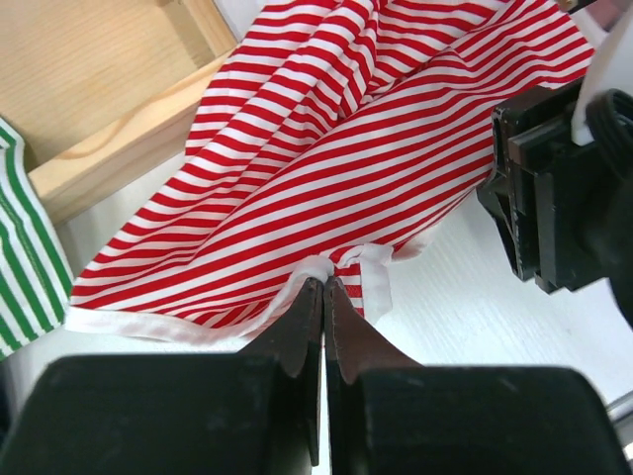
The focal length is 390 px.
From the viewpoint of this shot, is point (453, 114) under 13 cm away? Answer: No.
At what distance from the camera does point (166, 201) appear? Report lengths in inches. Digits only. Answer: 9.0
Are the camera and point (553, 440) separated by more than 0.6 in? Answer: Yes.
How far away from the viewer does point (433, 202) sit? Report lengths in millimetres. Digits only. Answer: 235
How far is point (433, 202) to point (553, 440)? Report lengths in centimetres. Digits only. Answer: 21.5
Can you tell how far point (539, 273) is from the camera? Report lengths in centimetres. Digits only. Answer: 19.2
